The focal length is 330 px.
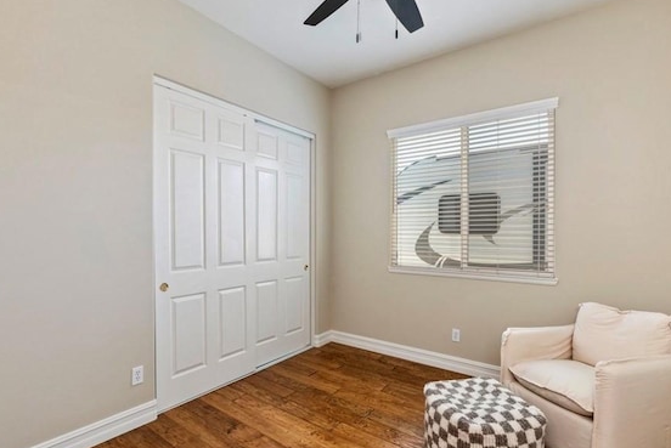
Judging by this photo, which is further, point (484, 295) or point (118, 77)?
point (484, 295)

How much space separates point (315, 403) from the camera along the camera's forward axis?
244 cm

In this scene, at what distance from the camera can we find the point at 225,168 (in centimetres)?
278

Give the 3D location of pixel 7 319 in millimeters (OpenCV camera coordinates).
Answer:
(-1689, 496, 1666)

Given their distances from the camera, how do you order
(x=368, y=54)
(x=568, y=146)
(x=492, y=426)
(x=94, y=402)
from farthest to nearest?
(x=368, y=54)
(x=568, y=146)
(x=94, y=402)
(x=492, y=426)

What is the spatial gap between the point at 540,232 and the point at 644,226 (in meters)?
0.62

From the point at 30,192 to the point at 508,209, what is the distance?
3276 millimetres

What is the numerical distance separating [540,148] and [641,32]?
936 millimetres

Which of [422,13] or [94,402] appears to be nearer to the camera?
[94,402]

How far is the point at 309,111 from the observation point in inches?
143

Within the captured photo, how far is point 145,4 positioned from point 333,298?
3149 millimetres

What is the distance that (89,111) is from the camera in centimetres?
198

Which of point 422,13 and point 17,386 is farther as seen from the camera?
point 422,13

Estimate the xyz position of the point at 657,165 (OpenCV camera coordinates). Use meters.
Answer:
(2.20, -0.40, 2.24)

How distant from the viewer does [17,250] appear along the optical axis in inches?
67.1

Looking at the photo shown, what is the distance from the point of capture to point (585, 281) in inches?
97.2

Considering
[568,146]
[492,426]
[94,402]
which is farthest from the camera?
[568,146]

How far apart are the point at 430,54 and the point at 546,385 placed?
2.86 meters

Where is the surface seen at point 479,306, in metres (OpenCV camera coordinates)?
(1.29, 0.75, 2.91)

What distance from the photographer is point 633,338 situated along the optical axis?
1.91 meters

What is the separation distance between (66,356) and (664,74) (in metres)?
4.19

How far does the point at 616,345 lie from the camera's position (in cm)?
196

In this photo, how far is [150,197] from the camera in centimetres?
225
